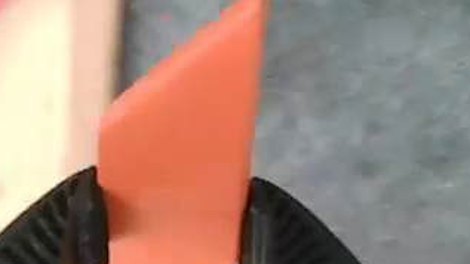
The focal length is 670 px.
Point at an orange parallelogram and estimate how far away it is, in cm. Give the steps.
Position in the image: (172, 137)
Opposite edges: (98, 149), (250, 166)
Size in the image = sqrt((250 - 98)^2 + (166 - 149)^2) = 153 px
Real size: about 2.6 cm
Distance = focal length * real size / size in the image = 670 * 2.6 / 153 = 11.4 cm
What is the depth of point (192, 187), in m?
0.12
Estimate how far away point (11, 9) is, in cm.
16.3
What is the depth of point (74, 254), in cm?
11.0
